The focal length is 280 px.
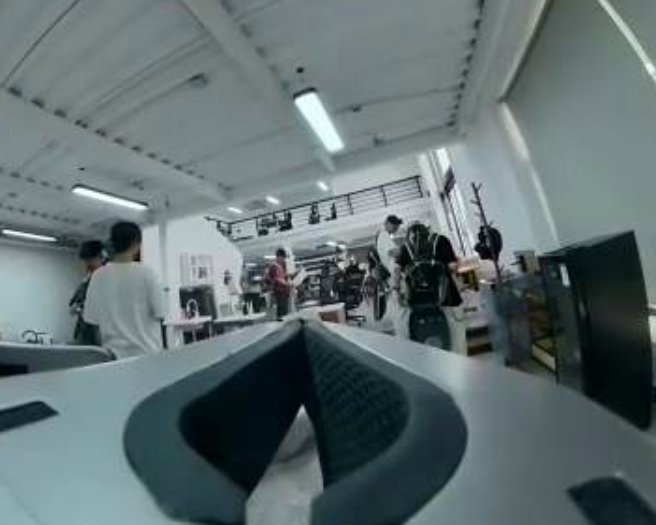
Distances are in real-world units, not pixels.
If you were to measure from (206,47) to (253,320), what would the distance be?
134.98 inches

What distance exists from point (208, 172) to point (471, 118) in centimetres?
346.6

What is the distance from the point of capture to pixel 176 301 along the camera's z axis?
456.8 centimetres

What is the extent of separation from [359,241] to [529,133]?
339.0cm

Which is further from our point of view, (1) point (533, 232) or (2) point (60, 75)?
(1) point (533, 232)

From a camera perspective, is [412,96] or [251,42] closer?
[251,42]

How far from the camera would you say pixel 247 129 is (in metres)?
2.609

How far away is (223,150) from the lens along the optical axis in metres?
2.942

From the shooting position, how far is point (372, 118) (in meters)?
2.894

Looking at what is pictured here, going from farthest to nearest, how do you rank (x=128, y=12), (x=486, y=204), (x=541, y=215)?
(x=486, y=204)
(x=541, y=215)
(x=128, y=12)

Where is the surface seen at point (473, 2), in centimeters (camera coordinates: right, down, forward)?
(114.7, -183.2, 138.9)

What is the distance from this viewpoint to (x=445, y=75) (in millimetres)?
2302

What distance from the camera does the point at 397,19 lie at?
150.2cm

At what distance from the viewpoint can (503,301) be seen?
7.457 feet

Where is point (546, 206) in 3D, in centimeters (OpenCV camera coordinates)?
(209.7, -42.3, 231.1)

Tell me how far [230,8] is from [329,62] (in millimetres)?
924

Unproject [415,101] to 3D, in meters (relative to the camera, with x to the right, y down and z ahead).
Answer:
(1.009, -1.727, 2.704)

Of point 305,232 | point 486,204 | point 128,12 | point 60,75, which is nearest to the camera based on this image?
point 128,12

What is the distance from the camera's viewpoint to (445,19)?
5.069 feet

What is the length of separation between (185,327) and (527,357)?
4477 millimetres

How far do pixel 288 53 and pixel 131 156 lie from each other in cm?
206.6

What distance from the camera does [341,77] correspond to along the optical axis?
208.2 centimetres
